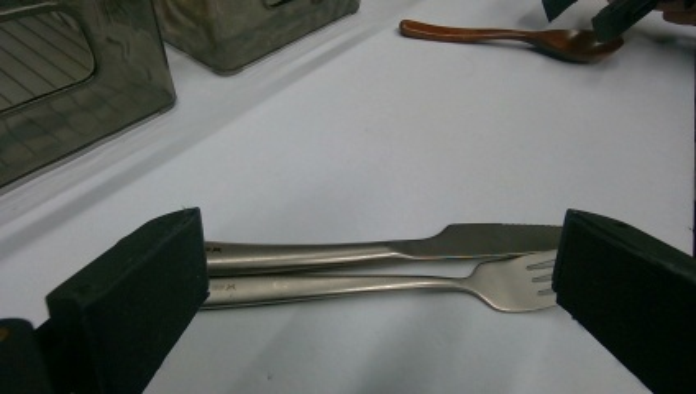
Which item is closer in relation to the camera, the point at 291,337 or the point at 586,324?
the point at 586,324

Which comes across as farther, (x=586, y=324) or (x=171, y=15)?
(x=171, y=15)

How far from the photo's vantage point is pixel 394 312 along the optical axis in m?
0.14

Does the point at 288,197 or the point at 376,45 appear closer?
the point at 288,197

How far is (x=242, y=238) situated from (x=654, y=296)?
0.428ft

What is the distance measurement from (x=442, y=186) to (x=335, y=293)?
0.271 feet

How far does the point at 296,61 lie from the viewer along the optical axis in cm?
23.8

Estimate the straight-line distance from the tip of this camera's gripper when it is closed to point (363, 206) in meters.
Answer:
0.06

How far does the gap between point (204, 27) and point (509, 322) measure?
211mm

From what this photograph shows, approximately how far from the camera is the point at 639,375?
0.222 feet

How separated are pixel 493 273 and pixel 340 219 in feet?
0.23

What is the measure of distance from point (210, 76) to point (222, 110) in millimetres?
34

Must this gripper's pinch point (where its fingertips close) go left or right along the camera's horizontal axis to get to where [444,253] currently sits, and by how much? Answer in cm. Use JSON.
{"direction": "right", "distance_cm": 3.1}

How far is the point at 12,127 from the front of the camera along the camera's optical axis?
137mm

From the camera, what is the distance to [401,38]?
0.28m

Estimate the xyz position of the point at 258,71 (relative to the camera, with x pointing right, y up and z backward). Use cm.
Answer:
(-5.7, 8.0, -22.5)

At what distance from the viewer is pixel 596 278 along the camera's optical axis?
7.6 cm

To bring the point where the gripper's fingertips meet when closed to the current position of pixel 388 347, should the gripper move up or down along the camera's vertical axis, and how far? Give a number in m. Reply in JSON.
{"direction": "down", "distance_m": 0.046}

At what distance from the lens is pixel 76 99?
5.91 inches

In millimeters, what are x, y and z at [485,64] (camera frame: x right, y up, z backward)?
(104, 100, -269)

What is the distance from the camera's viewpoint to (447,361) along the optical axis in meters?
0.13

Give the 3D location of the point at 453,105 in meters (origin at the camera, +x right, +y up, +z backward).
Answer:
(0.068, 0.059, -0.230)

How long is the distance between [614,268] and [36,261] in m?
0.18

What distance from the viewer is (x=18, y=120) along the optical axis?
0.14 meters

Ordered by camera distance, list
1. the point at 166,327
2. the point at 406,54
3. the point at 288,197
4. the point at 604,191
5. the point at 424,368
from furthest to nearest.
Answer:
the point at 406,54 > the point at 604,191 > the point at 288,197 > the point at 424,368 > the point at 166,327

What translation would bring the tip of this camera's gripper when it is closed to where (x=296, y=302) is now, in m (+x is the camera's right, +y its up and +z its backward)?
(-0.029, -0.032, -0.019)

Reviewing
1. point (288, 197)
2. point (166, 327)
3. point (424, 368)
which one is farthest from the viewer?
point (288, 197)
